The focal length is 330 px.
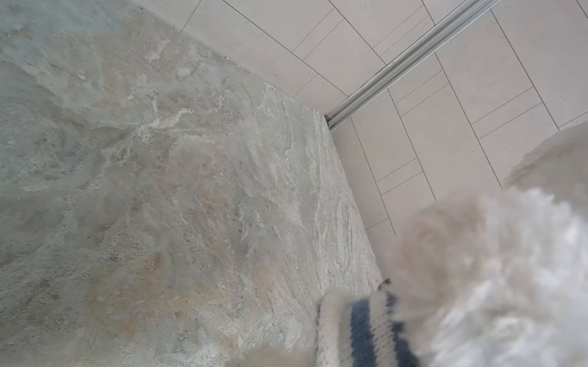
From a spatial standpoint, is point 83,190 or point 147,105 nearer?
point 83,190

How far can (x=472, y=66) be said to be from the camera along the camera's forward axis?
76.4cm

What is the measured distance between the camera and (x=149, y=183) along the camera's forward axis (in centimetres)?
40.5

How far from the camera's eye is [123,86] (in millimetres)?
452

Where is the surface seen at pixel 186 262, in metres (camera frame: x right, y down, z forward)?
(-0.127, 0.089, 0.387)

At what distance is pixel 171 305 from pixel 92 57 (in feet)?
0.99

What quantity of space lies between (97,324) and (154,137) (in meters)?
0.23

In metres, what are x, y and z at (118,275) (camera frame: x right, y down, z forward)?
(-0.173, 0.087, 0.324)

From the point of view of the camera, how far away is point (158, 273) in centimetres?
35.5

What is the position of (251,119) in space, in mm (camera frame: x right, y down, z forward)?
(-78, -105, 636)

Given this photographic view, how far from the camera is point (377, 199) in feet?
2.81

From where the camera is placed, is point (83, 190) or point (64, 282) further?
point (83, 190)

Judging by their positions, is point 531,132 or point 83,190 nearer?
point 83,190

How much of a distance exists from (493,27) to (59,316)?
90.3 centimetres

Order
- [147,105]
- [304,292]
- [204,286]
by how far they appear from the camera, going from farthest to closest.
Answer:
[304,292]
[147,105]
[204,286]

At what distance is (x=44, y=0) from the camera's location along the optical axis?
1.409ft

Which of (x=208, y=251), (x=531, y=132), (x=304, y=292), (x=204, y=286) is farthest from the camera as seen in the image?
(x=531, y=132)

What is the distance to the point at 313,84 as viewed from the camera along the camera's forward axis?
84.9 cm

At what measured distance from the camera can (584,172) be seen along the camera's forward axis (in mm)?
111

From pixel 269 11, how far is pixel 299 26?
0.07 m

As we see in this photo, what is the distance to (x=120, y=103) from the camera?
43.3cm

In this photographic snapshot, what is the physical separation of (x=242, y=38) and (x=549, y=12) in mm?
622

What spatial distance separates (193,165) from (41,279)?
0.748 ft
